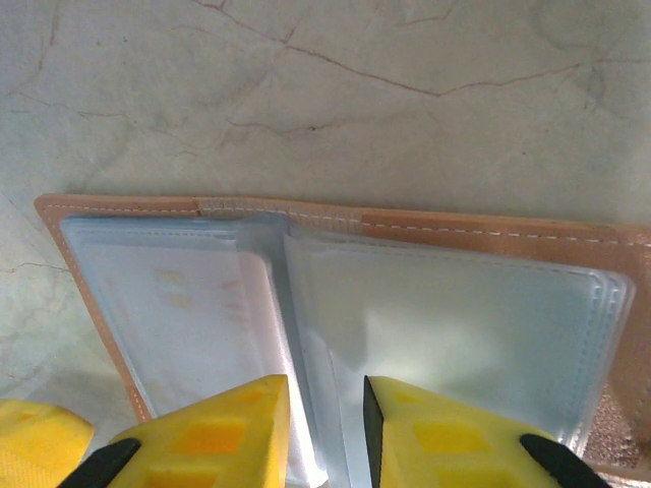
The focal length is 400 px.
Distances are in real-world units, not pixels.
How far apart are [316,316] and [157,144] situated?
5.8 cm

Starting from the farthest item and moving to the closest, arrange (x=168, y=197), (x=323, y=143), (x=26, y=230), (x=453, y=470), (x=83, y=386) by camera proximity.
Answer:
(x=83, y=386) → (x=26, y=230) → (x=168, y=197) → (x=323, y=143) → (x=453, y=470)

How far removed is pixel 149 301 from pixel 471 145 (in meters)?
0.088

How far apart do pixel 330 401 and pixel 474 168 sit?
0.068m

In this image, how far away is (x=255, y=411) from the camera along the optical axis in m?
0.072

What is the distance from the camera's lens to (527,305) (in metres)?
0.077

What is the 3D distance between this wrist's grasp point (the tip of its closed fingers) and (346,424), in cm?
2.1

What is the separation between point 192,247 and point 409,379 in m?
0.059

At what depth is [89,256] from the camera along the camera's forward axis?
110mm

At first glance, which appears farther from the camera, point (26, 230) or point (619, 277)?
point (26, 230)

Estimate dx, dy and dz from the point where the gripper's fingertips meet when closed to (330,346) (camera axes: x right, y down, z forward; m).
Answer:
(0.001, -0.011, 0.002)

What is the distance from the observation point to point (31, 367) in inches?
7.71

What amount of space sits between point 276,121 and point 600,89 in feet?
0.189

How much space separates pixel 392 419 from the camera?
2.70 inches

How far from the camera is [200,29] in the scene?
80mm

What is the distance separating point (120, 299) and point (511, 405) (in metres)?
0.104

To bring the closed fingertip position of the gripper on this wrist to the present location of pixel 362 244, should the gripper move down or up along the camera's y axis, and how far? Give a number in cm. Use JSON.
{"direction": "up", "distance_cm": 3.5}

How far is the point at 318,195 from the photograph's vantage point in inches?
3.52

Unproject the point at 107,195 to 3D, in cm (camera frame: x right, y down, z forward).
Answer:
(-6.1, -1.4, 11.4)

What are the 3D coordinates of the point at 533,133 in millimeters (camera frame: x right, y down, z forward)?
(37, -19, 68)

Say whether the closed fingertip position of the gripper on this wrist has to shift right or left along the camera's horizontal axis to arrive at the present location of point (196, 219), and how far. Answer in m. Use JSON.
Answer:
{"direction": "left", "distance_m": 0.033}

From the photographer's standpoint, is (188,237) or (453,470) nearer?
(453,470)

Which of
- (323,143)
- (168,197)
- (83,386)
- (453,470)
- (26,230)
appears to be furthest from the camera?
(83,386)

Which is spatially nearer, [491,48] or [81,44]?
[491,48]

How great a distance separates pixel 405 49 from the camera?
6.9 cm

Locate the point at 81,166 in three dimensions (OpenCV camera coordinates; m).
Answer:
(-0.068, -0.022, 0.112)

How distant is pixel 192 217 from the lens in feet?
0.334
